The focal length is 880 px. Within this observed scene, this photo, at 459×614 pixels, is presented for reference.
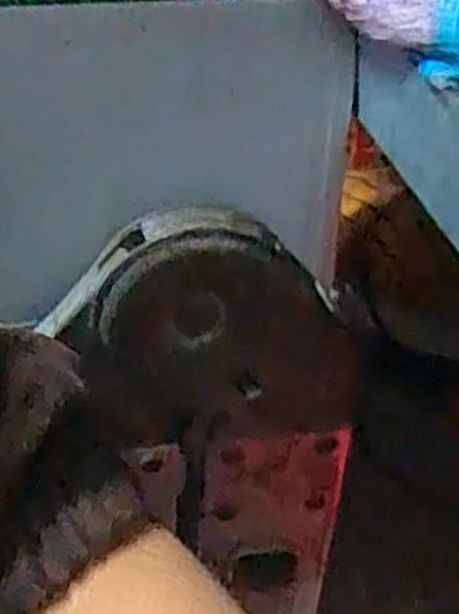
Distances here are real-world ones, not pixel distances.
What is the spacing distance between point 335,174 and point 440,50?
0.325 feet

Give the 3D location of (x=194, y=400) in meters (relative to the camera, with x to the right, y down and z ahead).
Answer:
(-0.014, 0.036, 0.348)

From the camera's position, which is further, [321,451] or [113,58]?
[321,451]

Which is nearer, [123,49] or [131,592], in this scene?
[131,592]

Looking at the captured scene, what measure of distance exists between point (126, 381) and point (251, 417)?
0.053m

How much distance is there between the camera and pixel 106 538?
0.231 meters

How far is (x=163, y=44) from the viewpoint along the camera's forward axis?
0.301m

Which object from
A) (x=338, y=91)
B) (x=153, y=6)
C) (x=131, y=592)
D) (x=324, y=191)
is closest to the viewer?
(x=131, y=592)

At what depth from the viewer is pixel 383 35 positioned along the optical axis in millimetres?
268

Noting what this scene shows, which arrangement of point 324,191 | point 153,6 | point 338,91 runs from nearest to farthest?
point 153,6
point 338,91
point 324,191

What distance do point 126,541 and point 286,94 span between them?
0.171m

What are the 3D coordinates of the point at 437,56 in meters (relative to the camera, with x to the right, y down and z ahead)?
(0.059, -0.072, 0.254)

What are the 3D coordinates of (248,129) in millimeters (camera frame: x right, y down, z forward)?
(7, -68, 334)

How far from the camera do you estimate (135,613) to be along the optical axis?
223 mm

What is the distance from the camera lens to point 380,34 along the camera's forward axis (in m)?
0.269

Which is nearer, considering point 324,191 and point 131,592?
point 131,592

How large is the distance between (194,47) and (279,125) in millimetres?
48

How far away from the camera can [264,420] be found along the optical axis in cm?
35.7

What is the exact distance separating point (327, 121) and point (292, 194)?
3.5cm

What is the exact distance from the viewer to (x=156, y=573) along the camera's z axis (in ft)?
0.757

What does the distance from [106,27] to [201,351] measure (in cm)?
12.6

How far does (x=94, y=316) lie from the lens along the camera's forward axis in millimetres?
317

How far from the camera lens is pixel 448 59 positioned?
9.91 inches
